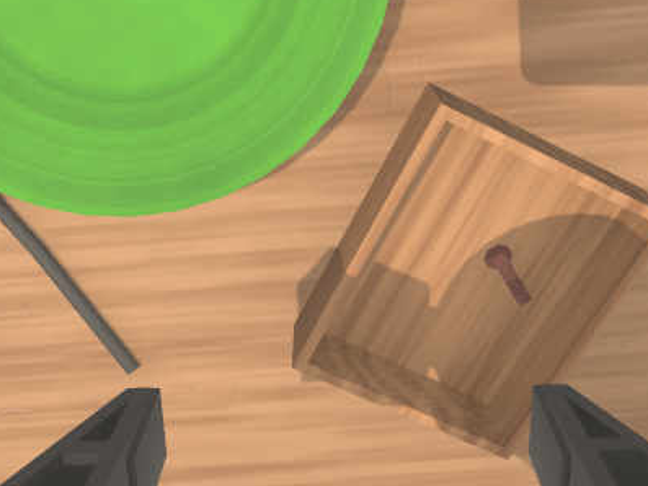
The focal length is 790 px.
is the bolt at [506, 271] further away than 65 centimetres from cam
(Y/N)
N
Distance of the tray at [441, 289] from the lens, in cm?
approx. 27.0 centimetres
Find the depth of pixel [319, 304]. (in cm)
approx. 25.5 centimetres
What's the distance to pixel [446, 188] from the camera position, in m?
approx. 0.255 metres
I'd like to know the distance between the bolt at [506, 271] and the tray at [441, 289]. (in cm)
approx. 2.3 centimetres
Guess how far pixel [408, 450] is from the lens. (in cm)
approx. 30.1 centimetres
